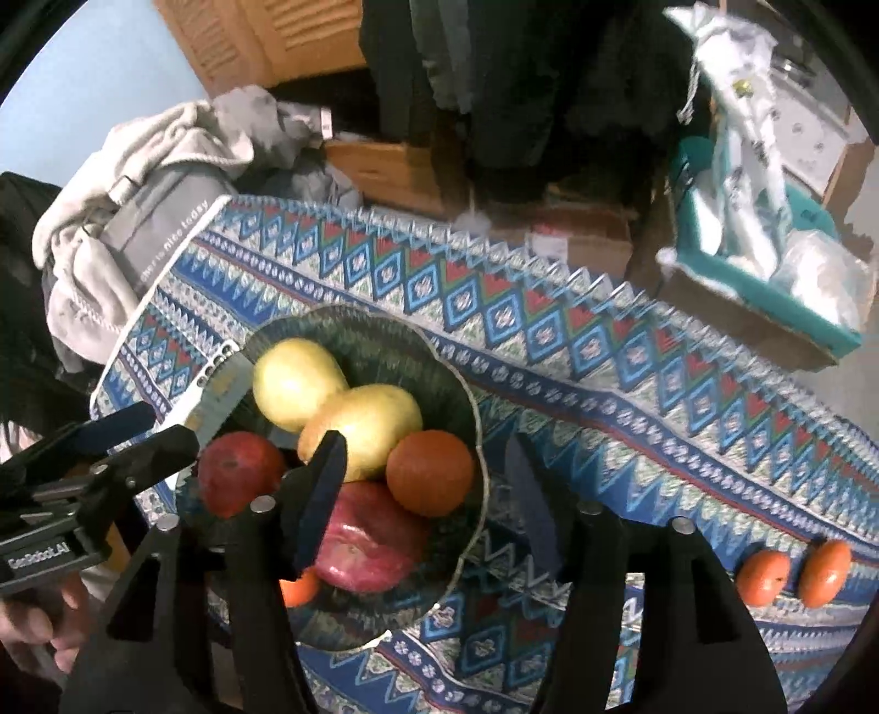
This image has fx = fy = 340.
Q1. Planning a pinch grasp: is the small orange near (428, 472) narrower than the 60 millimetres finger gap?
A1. yep

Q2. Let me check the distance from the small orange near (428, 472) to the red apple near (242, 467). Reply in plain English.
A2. It comes to 130 millimetres.

